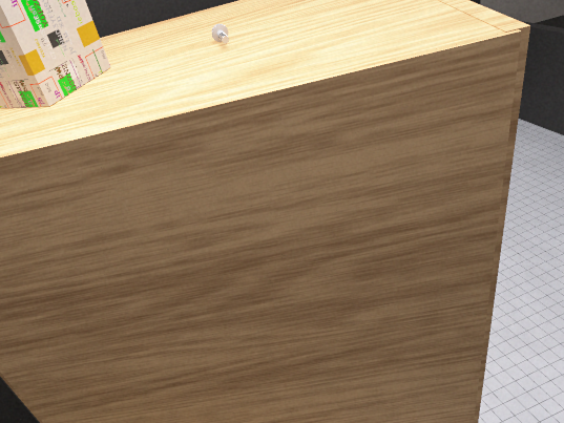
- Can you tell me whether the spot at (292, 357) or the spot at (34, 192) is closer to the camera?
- the spot at (34, 192)
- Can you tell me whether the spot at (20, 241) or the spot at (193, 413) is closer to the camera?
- the spot at (20, 241)
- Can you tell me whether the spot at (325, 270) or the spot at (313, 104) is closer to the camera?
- the spot at (313, 104)
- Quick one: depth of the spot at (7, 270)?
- about 32.9 cm
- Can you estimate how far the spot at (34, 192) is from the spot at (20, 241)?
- about 4.7 cm
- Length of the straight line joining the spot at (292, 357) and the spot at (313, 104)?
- about 24.1 cm
